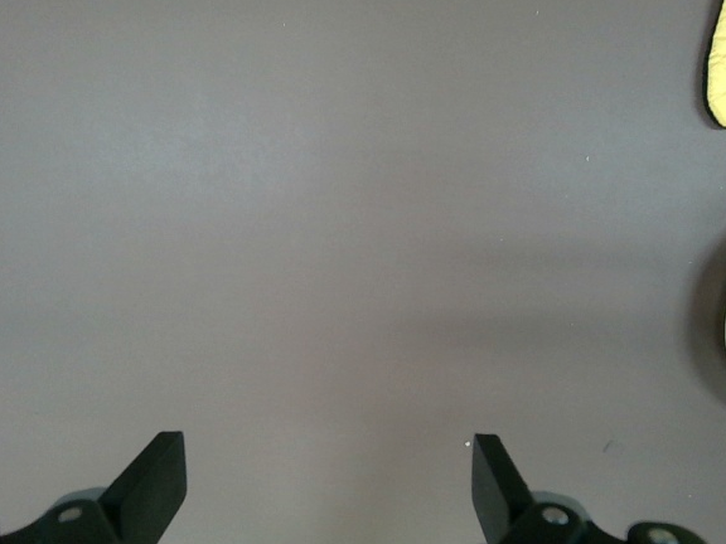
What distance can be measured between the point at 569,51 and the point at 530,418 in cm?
45.9

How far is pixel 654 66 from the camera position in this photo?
1.887 ft

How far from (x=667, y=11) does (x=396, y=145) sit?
1.135 ft

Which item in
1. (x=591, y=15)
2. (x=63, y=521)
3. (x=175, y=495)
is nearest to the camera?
(x=63, y=521)

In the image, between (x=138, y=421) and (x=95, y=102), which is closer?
(x=95, y=102)

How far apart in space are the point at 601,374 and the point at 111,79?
71.3cm

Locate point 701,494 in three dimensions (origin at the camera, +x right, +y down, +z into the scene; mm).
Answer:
(461, 303, 659)

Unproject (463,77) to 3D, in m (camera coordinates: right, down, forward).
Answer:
(0.118, -0.229, 0.577)

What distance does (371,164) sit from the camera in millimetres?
592

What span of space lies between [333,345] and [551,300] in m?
0.28

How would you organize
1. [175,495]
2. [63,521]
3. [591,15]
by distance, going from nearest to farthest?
[63,521], [175,495], [591,15]

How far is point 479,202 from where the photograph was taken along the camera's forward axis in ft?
1.96

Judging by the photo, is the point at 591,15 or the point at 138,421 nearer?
the point at 591,15

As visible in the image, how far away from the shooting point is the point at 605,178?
1.950ft

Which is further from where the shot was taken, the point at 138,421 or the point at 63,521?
the point at 138,421

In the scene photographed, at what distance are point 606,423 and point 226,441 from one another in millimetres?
508

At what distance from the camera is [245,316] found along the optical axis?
62.3cm

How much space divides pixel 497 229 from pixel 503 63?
0.20 meters

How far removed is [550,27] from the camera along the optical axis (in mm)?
569

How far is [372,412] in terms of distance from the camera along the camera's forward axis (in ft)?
2.11

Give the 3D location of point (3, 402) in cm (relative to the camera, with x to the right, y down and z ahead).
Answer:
(-48.1, 17.5, 64.1)

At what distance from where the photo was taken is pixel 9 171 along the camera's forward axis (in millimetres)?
596

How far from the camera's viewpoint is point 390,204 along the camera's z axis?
0.60 m
